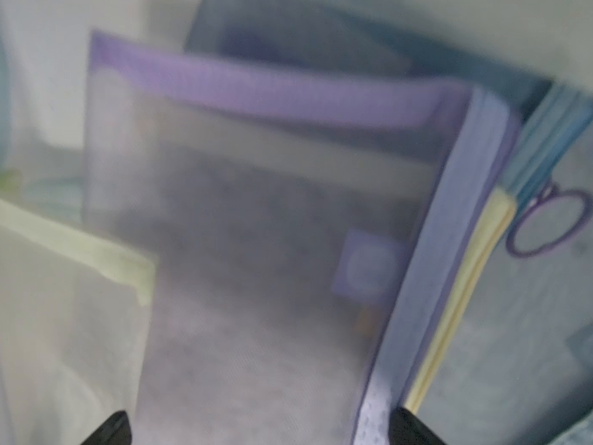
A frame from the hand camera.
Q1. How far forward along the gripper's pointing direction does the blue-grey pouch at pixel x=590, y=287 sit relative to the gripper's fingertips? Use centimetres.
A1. 3.0

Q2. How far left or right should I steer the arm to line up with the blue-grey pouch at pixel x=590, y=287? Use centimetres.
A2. 12.7 right

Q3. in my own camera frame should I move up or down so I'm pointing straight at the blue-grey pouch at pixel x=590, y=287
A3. up

